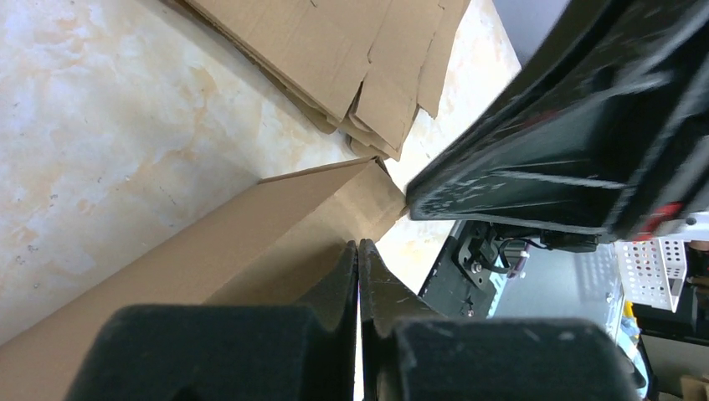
Question: How far is the point at column 255, row 123 from me, looking through this camera?
a: 46.6 cm
b: 27.1 cm
c: 80.0 cm
Answer: b

Question: What's the distance from my viewpoint to the point at column 398, row 198?
a: 34.3 cm
b: 16.9 cm
Answer: b

Question: I need the actual distance from the point at column 255, row 123 to the point at column 133, row 109, not the on-screen one.
a: 7.9 cm
b: 5.0 cm
Answer: a

Question: Depth to the point at column 415, row 73, please.
a: 70.4 cm
b: 35.0 cm
Answer: b

Question: Measure how far the point at column 135, row 43 and the point at column 607, row 279 are from each other.
a: 45.6 cm
b: 173.6 cm
c: 23.3 cm
d: 88.9 cm
Answer: d

